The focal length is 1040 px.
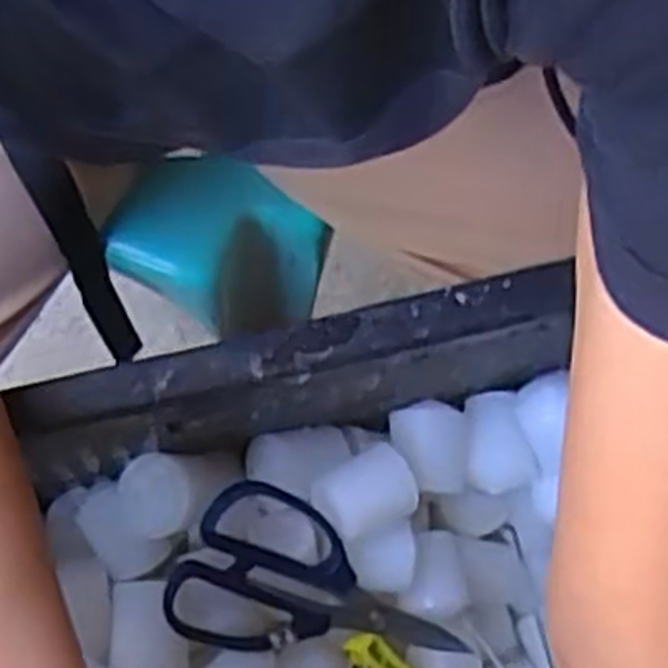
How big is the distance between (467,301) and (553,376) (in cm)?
12.0

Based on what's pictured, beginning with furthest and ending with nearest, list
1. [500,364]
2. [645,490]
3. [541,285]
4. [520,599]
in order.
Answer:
[520,599]
[500,364]
[541,285]
[645,490]

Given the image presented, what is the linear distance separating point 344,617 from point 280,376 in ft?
0.545

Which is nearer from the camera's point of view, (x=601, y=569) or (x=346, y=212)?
(x=601, y=569)

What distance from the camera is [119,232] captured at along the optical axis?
605 mm

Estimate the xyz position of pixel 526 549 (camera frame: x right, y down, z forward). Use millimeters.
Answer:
(104, 119, 579)

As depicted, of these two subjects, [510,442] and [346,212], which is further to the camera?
[346,212]

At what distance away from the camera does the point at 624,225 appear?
0.854 ft

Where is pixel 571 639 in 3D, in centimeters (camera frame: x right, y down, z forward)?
(7.6, 9.9, 34.1)

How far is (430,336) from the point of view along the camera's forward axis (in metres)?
0.411

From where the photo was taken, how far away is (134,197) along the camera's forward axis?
60.5 cm

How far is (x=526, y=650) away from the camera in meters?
0.593

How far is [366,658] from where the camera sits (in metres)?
0.512

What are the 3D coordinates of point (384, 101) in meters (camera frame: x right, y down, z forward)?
(0.014, -0.067, 0.316)

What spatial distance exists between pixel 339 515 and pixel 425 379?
3.05 inches

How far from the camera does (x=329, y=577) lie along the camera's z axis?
494mm

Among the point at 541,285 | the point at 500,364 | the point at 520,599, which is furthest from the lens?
the point at 520,599

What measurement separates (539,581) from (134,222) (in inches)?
12.07

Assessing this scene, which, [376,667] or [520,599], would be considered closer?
[376,667]

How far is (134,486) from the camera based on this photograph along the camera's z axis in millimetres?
466

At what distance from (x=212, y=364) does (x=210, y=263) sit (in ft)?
0.771

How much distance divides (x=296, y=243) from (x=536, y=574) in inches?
9.39

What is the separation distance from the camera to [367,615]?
51.0 cm
